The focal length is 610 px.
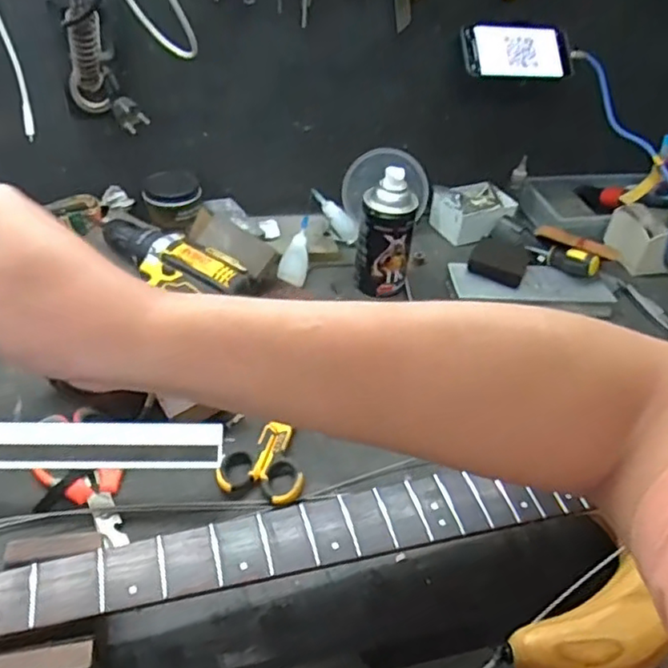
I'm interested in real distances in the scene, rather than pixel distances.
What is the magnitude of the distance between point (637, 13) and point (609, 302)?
1.334ft

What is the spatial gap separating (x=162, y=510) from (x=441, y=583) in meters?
0.237

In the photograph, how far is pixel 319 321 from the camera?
0.293 m

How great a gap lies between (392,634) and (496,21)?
72.2 centimetres

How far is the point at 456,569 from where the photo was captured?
0.497 metres

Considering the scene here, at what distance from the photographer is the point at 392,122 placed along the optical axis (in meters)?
0.842

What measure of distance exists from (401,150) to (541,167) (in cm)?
51.1

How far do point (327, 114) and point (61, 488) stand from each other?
561mm

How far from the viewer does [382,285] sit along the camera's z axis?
0.753 meters

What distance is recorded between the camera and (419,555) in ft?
1.608

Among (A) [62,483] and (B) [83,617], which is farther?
(A) [62,483]

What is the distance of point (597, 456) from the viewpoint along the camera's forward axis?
0.287 m

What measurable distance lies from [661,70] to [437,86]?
356 millimetres

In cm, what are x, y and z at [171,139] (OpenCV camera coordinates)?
(-20.5, -24.5, 77.3)

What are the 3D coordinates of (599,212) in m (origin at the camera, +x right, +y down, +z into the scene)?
(0.404, -0.185, 0.933)

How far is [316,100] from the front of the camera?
80.0 cm

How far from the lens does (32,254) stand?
271mm

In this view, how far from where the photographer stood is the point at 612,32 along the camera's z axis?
0.841 metres

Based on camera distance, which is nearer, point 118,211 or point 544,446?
point 544,446

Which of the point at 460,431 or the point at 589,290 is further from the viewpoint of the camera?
the point at 589,290

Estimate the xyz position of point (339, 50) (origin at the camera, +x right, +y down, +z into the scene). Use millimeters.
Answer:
(7, -355, 768)

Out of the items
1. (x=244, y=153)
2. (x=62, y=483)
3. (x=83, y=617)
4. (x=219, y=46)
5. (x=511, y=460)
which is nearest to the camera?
(x=511, y=460)

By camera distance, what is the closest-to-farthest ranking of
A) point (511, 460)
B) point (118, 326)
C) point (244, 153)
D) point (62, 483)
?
point (118, 326), point (511, 460), point (62, 483), point (244, 153)
